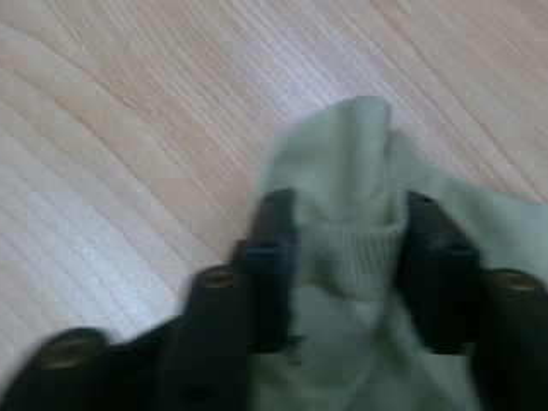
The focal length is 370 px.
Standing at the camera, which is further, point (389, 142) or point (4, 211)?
point (4, 211)

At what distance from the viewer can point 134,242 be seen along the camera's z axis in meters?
0.12

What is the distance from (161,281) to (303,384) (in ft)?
0.17

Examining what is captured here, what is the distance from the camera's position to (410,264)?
3.21 inches

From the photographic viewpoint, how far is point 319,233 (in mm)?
90

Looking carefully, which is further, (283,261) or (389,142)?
(389,142)

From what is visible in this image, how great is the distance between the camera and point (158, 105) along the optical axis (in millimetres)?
126

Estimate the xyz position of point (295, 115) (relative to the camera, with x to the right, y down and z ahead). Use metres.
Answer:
(0.007, -0.030, 0.123)

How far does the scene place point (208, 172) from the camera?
12.0 centimetres

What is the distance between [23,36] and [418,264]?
0.15 meters

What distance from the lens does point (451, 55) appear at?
0.13 m

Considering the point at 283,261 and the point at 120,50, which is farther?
the point at 120,50

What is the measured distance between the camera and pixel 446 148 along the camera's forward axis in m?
0.12

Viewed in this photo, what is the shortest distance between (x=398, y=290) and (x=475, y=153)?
0.06 meters

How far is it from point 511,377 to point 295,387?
1.86 inches

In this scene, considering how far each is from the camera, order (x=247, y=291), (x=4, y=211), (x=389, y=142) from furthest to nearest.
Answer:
(x=4, y=211) > (x=389, y=142) > (x=247, y=291)

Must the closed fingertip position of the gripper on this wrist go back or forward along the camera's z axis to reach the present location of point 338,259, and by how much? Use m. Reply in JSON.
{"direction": "back", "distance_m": 0.023}

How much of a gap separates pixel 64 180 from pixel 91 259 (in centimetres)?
2.7

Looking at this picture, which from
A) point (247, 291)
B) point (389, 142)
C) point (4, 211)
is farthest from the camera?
point (4, 211)

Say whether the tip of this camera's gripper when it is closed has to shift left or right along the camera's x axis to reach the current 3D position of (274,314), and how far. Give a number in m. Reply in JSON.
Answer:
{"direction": "left", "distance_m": 0.019}

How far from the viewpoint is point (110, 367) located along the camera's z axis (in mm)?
60

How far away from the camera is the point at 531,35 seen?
0.13 metres

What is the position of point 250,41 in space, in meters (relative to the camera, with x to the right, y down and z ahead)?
(-0.008, -0.057, 0.130)

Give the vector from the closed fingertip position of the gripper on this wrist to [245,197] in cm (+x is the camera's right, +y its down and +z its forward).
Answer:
(-2.8, -0.9, 0.6)

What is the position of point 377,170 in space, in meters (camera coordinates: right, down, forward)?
(0.027, -0.009, 0.094)

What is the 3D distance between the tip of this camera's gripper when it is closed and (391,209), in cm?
2.3

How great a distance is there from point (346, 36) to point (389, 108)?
0.103 ft
